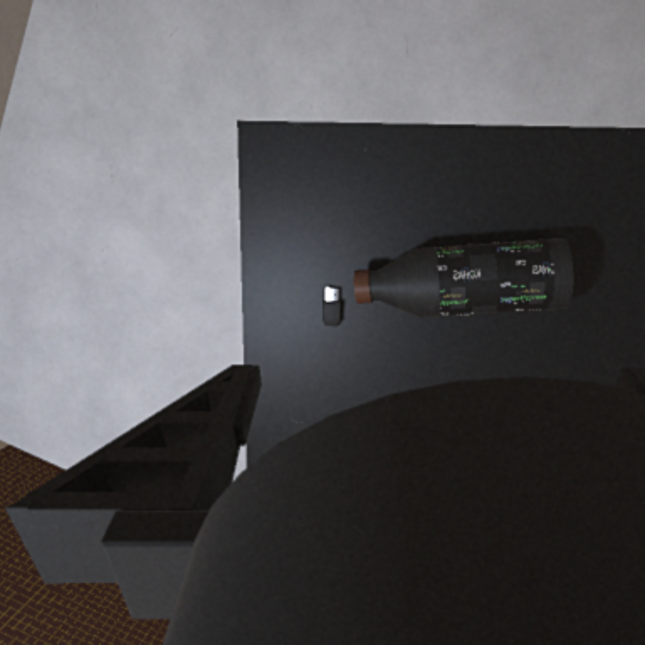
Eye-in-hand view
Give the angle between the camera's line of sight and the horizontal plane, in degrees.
73°.

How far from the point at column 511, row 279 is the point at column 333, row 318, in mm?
170 millimeters.

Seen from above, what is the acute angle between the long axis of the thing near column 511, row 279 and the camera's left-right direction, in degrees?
6°.

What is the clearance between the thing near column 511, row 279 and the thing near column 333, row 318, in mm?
22 millimeters.

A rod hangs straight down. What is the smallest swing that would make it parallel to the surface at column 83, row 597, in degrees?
0°.

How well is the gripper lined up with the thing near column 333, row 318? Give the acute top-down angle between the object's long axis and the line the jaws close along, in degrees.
88°.

